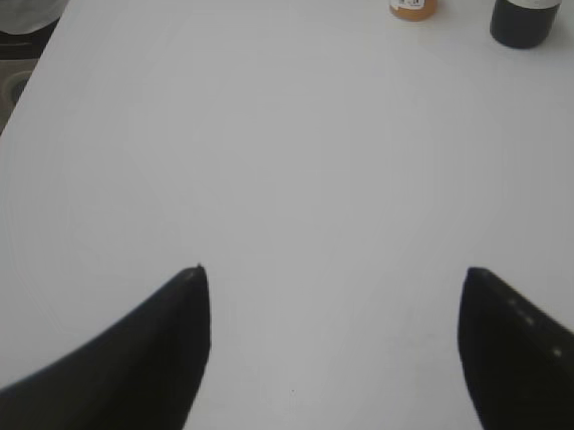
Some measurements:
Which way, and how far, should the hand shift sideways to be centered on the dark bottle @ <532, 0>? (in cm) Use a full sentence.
Lining my fingers up with the dark bottle @ <532, 0> takes a sideways move of 17.7 centimeters to the right.
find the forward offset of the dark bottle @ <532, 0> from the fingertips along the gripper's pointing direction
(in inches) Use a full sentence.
Looking down the gripper's axis, the fingertips are behind the dark bottle @ <532, 0> by 14.0 inches.
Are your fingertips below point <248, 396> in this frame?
No.
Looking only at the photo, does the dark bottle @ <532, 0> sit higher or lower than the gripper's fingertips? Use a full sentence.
In the photo, the dark bottle @ <532, 0> appears higher than the gripper's fingertips.
